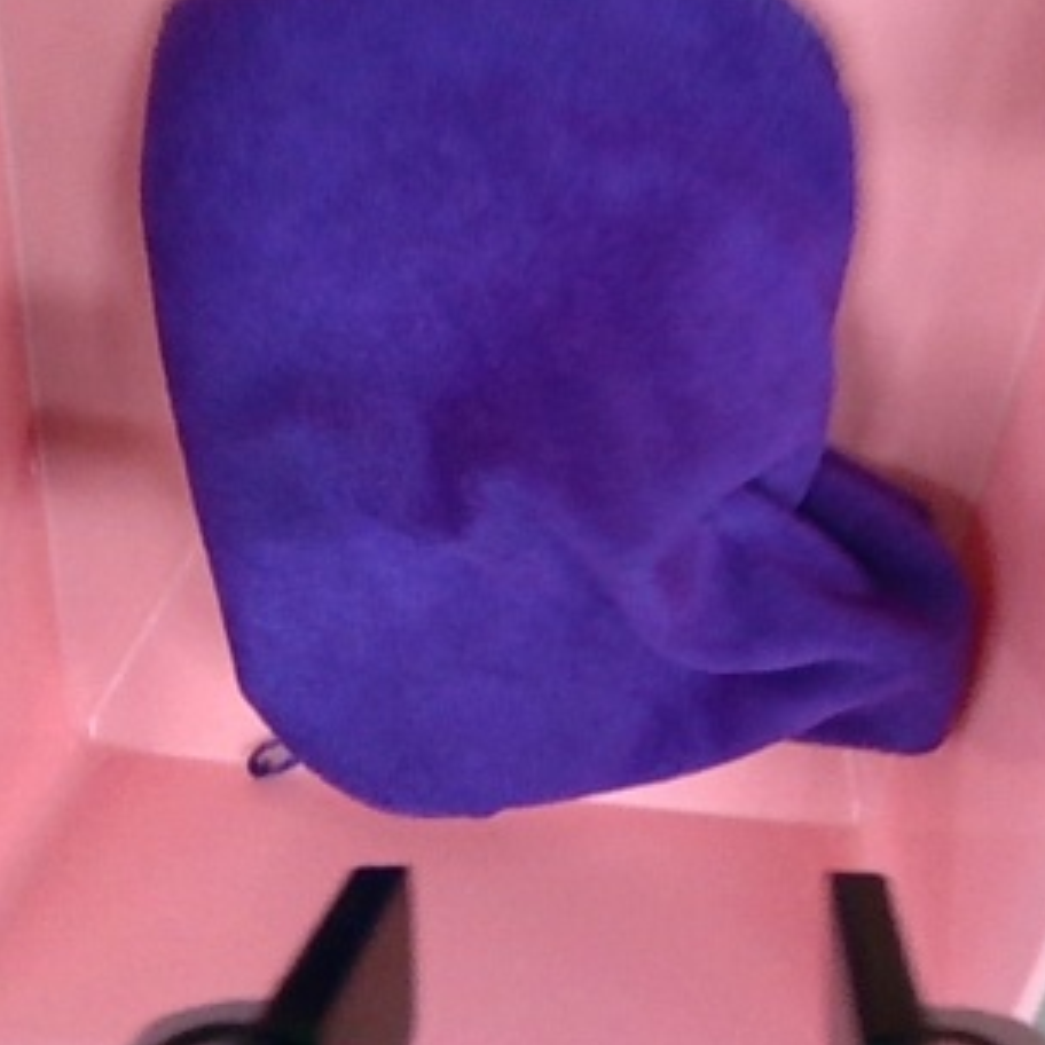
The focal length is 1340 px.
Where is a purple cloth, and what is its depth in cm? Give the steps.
Position in the image: (496, 194)
Edges: (187, 451), (834, 307)
Span in pixels = sqrt((834 - 187)**2 + (451 - 307)**2) = 663 px
Real span ~ 13.8 cm
Depth = focal length * real span / span in pixels = 1340 * 13.8 / 663 = 27.9 cm
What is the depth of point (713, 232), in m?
0.273
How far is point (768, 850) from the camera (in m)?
0.377
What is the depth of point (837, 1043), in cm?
14.0
